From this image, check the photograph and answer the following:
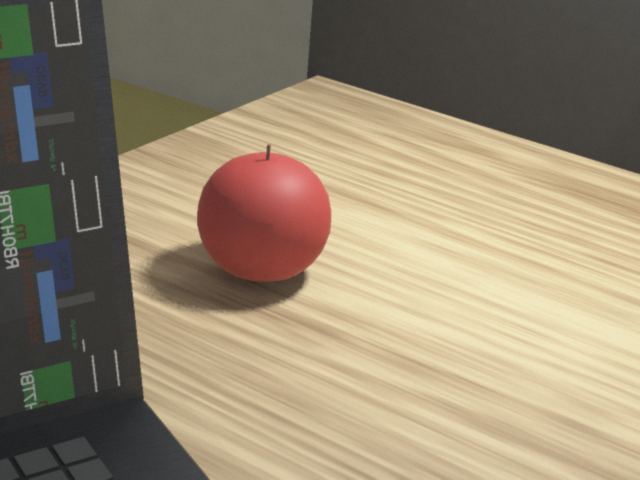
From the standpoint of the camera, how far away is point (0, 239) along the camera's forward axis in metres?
0.570

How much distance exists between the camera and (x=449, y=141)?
39.52 inches

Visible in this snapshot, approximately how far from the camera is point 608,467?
2.040 ft

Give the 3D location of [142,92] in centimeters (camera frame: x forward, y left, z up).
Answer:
(330.4, 48.3, 40.1)

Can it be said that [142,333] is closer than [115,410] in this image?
No

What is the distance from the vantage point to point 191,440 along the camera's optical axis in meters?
0.615

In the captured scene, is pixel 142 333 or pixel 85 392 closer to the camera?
pixel 85 392

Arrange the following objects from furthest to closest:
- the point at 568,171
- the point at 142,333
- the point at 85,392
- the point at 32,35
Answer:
1. the point at 568,171
2. the point at 142,333
3. the point at 85,392
4. the point at 32,35

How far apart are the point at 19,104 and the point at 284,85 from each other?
2.535m

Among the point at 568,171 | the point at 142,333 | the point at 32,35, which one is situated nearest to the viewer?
the point at 32,35

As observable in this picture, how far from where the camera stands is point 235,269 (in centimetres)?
74.2

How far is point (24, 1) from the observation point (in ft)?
1.826

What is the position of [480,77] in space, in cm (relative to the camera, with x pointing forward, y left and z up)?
(102.6, -13.6, 13.7)

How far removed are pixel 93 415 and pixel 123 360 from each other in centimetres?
3.1

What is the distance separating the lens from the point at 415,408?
2.151 ft

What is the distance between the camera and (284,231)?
0.724 meters

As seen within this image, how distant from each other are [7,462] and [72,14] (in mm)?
212

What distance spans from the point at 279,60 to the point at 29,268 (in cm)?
252.1

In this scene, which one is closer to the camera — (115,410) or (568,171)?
(115,410)

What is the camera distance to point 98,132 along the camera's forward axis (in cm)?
58.7

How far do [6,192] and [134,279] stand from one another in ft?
0.651

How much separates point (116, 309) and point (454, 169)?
0.411 m

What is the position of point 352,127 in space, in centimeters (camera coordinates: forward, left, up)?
(101.5, -2.7, 9.4)
